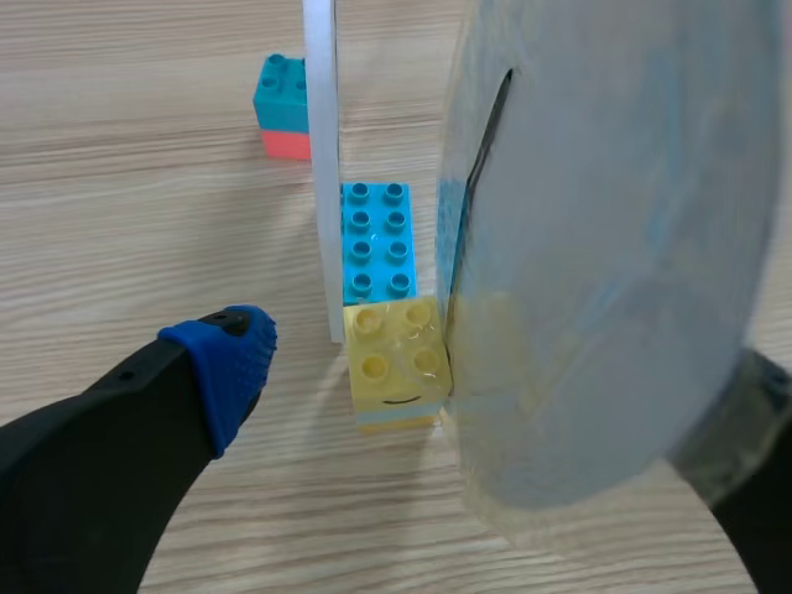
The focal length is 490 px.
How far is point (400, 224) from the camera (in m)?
0.19
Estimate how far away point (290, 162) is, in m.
0.26
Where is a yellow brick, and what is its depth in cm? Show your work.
Location: (400, 374)
Opposite edges: (350, 369), (446, 357)
Span in the image = √((446 − 350)² + (369 − 357)²) = 97 px
Real span ≈ 3.1 cm
Distance = focal length × real span / span in the image = 490 × 3.1 / 97 = 15.7 cm
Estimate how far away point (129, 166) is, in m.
0.26
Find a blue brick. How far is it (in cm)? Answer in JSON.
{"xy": [375, 209], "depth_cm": 19.7}
